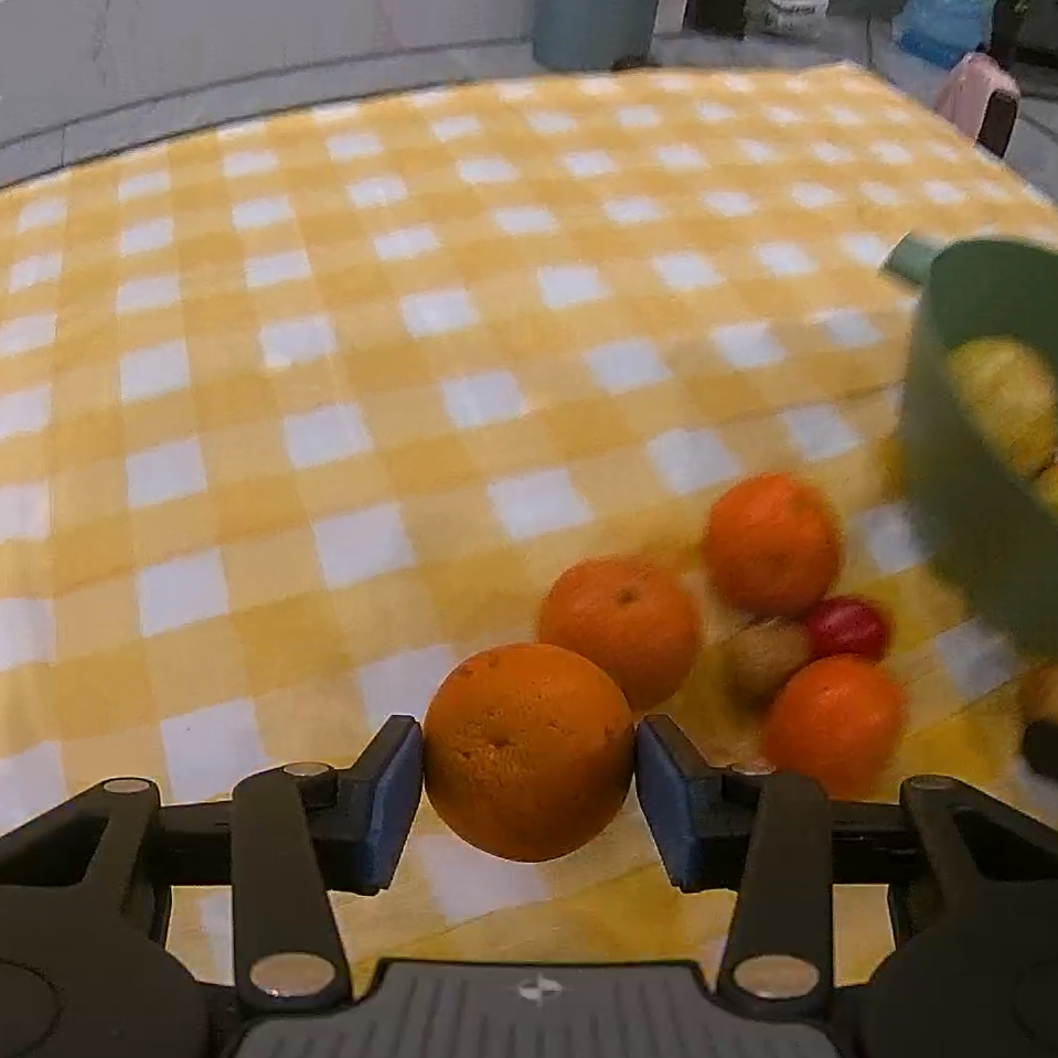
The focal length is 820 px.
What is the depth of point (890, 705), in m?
0.21
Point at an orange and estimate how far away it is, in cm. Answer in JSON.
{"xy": [531, 727], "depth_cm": 14.4}
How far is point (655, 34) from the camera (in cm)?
170.2
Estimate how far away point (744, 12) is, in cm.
174.2
